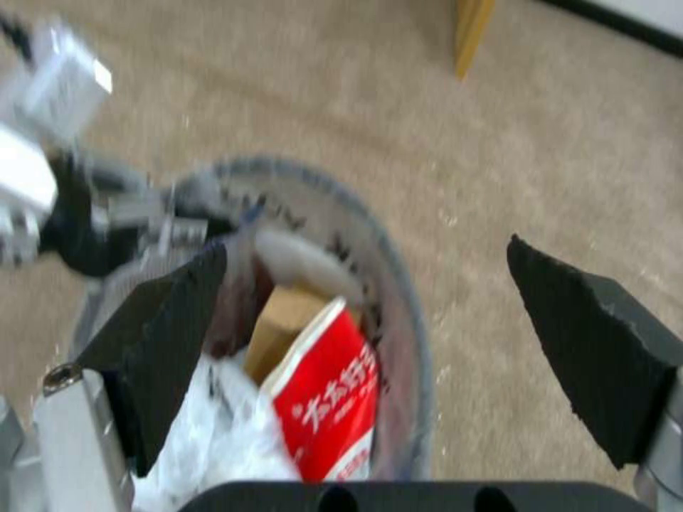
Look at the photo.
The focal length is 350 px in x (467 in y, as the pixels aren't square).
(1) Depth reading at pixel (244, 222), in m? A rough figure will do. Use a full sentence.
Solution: The distance from the camera to pixel (244, 222) is 0.31 m.
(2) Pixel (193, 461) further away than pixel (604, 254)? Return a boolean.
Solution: false
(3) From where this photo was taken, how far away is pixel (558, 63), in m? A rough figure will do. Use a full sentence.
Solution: From the viewpoint of this photo, pixel (558, 63) is 1.11 m away.
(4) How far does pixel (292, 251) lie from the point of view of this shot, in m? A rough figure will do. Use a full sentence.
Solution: Measured from the camera, pixel (292, 251) is 0.32 m away.
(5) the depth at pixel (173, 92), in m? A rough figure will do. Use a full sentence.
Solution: Measured from the camera, pixel (173, 92) is 0.78 m away.
